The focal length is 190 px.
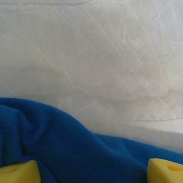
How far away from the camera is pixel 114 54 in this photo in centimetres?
10.4

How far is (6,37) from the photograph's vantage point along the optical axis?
8.7 cm

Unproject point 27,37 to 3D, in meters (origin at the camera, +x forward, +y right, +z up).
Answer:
(0.090, -0.030, 0.025)

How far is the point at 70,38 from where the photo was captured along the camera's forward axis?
9.7 cm

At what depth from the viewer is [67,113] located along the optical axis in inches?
3.60

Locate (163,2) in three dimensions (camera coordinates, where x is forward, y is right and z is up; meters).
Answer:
(0.114, 0.043, 0.053)

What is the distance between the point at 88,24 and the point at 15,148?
70 millimetres

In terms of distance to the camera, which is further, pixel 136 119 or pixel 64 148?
pixel 136 119

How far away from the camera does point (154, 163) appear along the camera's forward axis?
0.084 meters

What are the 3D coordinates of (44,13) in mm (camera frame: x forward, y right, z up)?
(92, -23, 38)

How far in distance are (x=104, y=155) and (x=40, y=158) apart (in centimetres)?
3.0

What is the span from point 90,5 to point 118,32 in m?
0.020

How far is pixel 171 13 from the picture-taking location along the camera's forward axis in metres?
0.116

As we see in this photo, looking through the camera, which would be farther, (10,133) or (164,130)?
(164,130)

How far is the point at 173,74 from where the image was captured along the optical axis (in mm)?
117

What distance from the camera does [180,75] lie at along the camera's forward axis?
0.390 ft

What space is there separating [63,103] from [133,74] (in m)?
0.042

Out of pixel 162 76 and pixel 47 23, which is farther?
pixel 162 76

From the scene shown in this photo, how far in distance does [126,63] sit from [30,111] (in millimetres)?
57

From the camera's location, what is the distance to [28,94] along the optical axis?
91mm

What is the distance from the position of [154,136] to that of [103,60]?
0.055 meters
